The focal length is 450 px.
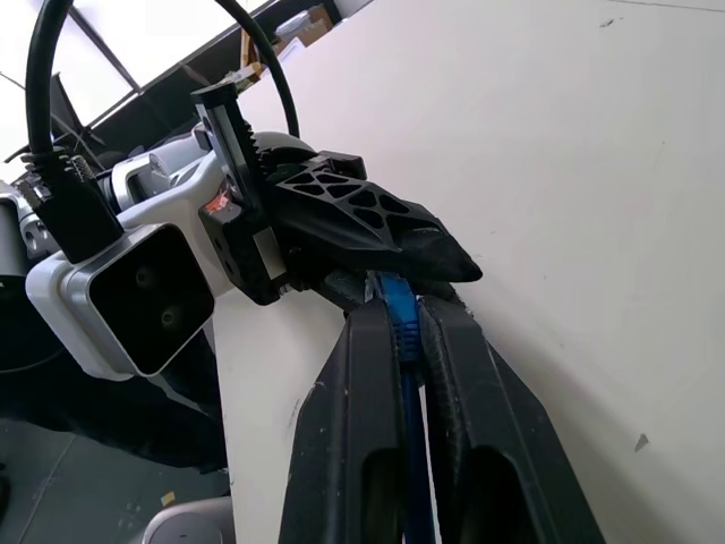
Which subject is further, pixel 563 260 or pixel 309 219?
pixel 563 260

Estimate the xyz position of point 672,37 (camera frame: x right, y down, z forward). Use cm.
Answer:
(18.9, -14.0, 26.4)

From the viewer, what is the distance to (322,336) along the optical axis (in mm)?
259

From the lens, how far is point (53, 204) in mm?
135

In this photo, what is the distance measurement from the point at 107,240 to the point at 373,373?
0.120 metres

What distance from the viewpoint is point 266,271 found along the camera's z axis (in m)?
0.172

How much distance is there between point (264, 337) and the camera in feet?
0.930

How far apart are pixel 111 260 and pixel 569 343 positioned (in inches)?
6.89

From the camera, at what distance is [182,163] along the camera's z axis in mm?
195

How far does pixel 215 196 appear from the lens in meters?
0.173

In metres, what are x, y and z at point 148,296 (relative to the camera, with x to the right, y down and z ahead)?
(-0.073, 0.009, 0.157)

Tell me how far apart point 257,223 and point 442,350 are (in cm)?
10.7

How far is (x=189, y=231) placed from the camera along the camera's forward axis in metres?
0.172

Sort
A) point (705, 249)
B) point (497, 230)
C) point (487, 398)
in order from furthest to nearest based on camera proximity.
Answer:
point (497, 230)
point (705, 249)
point (487, 398)

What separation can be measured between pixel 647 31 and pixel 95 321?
0.344m

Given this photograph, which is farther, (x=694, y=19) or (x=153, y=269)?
(x=694, y=19)

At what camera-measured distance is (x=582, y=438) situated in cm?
15.9

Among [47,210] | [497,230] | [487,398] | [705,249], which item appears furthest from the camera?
[497,230]

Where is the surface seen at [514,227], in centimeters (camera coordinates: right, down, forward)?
(8.3, -2.3, 23.3)

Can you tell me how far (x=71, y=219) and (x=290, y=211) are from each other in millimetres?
69

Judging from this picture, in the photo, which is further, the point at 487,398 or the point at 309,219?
the point at 309,219

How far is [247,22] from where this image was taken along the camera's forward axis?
184mm

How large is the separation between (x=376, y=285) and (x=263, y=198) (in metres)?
0.069
